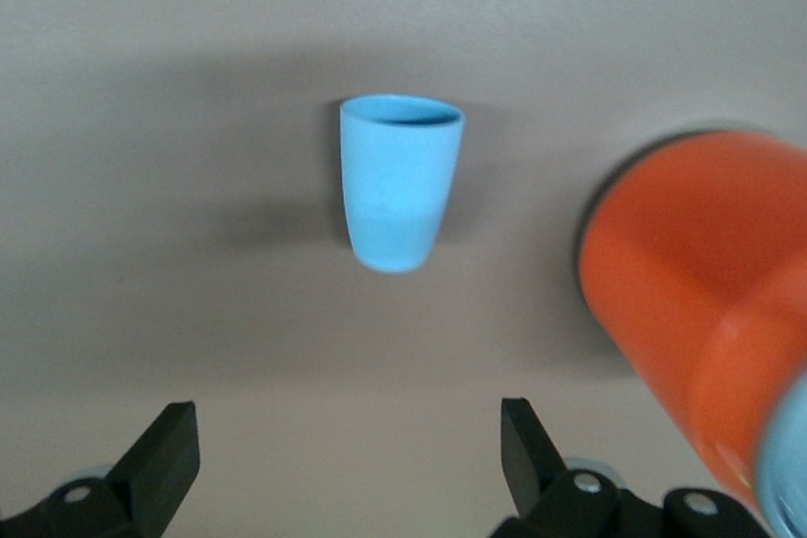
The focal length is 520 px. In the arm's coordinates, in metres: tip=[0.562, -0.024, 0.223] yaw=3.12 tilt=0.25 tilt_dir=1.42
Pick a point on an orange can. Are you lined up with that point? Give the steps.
Orange can: pixel (693, 244)
Going straight down, the gripper lands at: (372, 217)
Gap right in the image ≈ 0.175 m
Gap up in the image ≈ 0.003 m
Image right, in the arm's axes = (cos(yaw), sin(yaw)) = (cos(3.12), sin(3.12)) = (-1.000, 0.022)
Image up, in the arm's axes = (-sin(yaw), cos(yaw)) = (-0.022, -1.000)
Move = gap right * image right + gap up * image up = 0.175 * (-1.000, 0.022) + 0.003 * (-0.022, -1.000) = (-0.175, 0.001) m
Target = tip + move = (0.562, -0.024) + (-0.175, 0.001) = (0.387, -0.023) m
Length of the move = sqrt((-0.175)^2 + 0.001^2) = 0.175 m
Lined up (within 0.02 m)? 0.175 >= 0.02, so no
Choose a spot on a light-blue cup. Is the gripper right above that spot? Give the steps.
Light-blue cup: pixel (400, 139)
Going straight down, the gripper lands at: (372, 217)
Gap right in the image ≈ 0.018 m
Gap up in the image ≈ 0.052 m
Image right, in the arm's axes = (cos(yaw), sin(yaw)) = (cos(3.12), sin(3.12)) = (-1.000, 0.022)
Image up, in the arm's axes = (-sin(yaw), cos(yaw)) = (-0.022, -1.000)
Move = gap right * image right + gap up * image up = 0.018 * (-1.000, 0.022) + 0.052 * (-0.022, -1.000) = (-0.019, -0.052) m
Target = tip + move = (0.562, -0.024) + (-0.019, -0.052) = (0.543, -0.076) m
Length of the move = sqrt((-0.019)^2 + (-0.052)^2) = 0.055 m
Lined up (within 0.02 m)? 0.055 >= 0.02, so no
